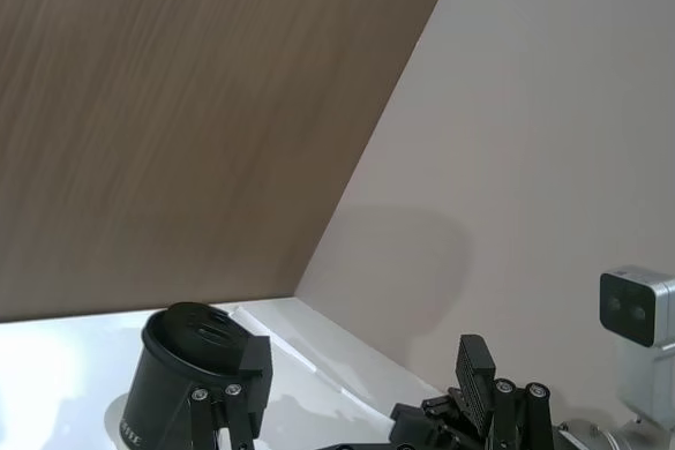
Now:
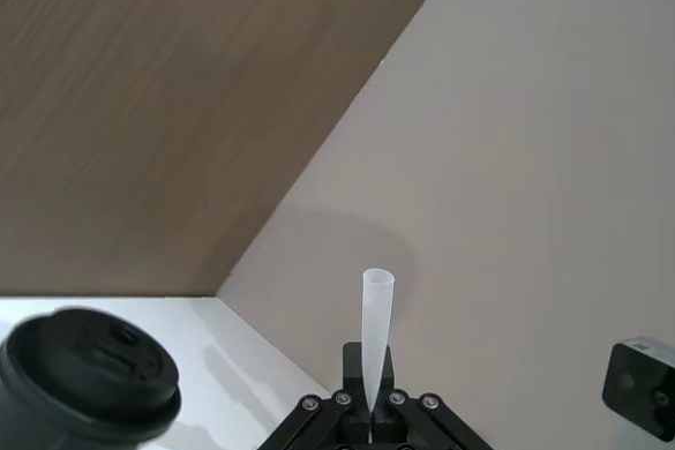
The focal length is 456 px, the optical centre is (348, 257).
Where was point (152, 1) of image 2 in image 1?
[204, 66]
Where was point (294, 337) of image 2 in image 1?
[367, 323]
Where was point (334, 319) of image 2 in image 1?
[400, 301]
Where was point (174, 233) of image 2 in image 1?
[250, 245]
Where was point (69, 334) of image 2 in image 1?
[183, 318]
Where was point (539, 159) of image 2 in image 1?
[572, 122]
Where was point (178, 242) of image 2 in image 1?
[254, 252]
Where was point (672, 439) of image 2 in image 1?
[652, 343]
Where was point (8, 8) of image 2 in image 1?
[111, 100]
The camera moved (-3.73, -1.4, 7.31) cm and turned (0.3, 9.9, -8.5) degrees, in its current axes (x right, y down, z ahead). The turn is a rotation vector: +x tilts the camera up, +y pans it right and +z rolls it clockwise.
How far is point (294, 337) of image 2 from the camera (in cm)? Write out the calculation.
Same point in image 1: (367, 323)
Lens distortion: small
With the camera's turn undone = (367, 323) rotated by (-0.3, -9.9, 8.5) degrees = (278, 322)
Shift in x = 278 - 294 = -16 px
Pixels from centre = 278 - 348 = -70 px
Depth = (focal length * move right - pixels from centre * move ahead) / shift = (456 * (-3.73) - (-70) * 7.31) / (-16) = (-1700.88 - (-511.7)) / (-16) = -1189.18 / (-16) = 74.3 cm
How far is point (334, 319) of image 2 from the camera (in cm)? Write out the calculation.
Same point in image 1: (400, 301)
Lens distortion: small
With the camera's turn undone = (400, 301) rotated by (-0.3, -9.9, 8.5) degrees = (314, 305)
Shift in x = 314 - 334 = -20 px
Pixels from centre = 314 - 348 = -34 px
Depth = (focal length * move right - pixels from centre * move ahead) / shift = (456 * (-3.73) - (-34) * 7.31) / (-20) = (-1700.88 - (-248.54)) / (-20) = -1452.34 / (-20) = 72.6 cm
